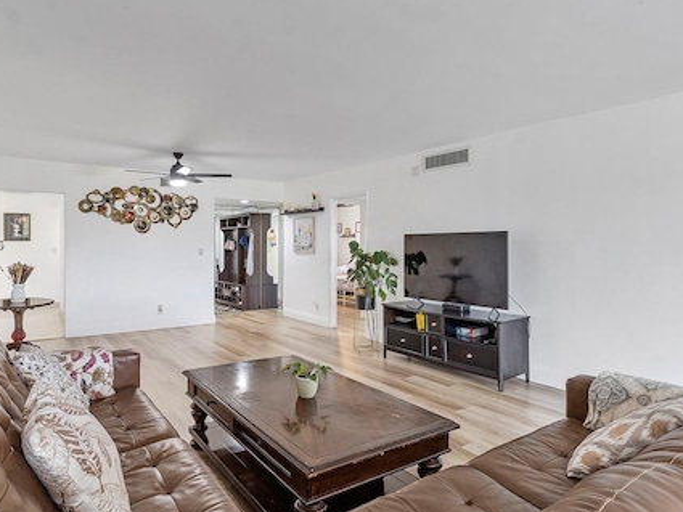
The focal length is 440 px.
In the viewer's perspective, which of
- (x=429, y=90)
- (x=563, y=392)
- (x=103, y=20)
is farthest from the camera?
(x=563, y=392)

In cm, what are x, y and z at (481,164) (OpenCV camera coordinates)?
(144, -96, 471)

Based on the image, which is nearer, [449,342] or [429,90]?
[429,90]

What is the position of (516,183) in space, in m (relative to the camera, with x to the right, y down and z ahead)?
(1.68, -0.71, 4.42)

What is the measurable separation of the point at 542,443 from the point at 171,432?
1635 millimetres

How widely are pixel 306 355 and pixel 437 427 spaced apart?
3.27 m

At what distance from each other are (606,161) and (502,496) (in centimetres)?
324

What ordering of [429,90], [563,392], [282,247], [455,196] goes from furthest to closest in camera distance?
[282,247]
[455,196]
[563,392]
[429,90]

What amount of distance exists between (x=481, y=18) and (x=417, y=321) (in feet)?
10.4

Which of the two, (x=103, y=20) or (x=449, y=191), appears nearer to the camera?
(x=103, y=20)

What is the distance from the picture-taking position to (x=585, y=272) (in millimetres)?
3994

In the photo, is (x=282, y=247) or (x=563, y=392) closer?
(x=563, y=392)

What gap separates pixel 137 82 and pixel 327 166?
11.7 ft

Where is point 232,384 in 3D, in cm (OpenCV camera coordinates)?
(-64, 74, 255)

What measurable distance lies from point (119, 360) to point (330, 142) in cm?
312

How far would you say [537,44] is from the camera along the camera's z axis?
2.57 meters

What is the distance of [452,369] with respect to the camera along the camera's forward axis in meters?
4.68

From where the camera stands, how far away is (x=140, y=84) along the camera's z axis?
2946 mm

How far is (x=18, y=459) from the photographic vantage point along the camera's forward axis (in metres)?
1.13

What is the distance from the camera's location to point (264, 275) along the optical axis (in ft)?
28.5

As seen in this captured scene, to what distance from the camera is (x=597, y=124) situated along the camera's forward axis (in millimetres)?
3874

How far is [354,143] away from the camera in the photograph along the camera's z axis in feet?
16.1

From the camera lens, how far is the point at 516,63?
2845mm
